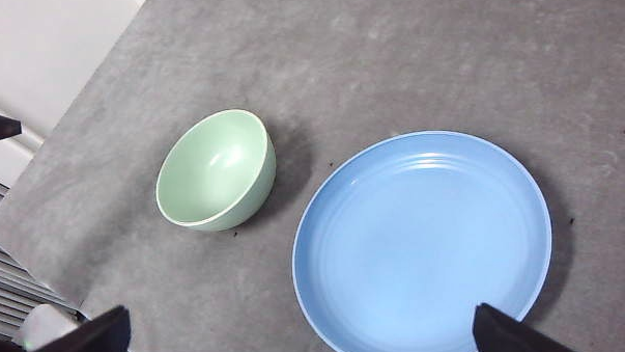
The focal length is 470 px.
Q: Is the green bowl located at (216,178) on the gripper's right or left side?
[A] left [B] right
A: [A] left
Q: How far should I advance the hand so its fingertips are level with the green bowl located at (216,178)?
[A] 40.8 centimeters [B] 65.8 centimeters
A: [A] 40.8 centimeters
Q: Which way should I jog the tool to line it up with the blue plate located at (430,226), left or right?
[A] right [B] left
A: [A] right
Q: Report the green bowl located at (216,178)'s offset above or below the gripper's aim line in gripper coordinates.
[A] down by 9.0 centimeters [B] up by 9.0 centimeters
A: [A] down by 9.0 centimeters
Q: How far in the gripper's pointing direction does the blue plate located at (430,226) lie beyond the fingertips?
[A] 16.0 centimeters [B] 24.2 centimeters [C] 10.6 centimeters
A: [B] 24.2 centimeters
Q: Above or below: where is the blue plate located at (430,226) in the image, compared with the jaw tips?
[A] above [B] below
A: [A] above
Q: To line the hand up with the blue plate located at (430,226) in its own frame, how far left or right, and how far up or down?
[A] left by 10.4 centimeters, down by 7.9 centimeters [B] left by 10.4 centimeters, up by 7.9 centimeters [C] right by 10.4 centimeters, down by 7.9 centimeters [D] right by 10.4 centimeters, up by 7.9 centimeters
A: [C] right by 10.4 centimeters, down by 7.9 centimeters
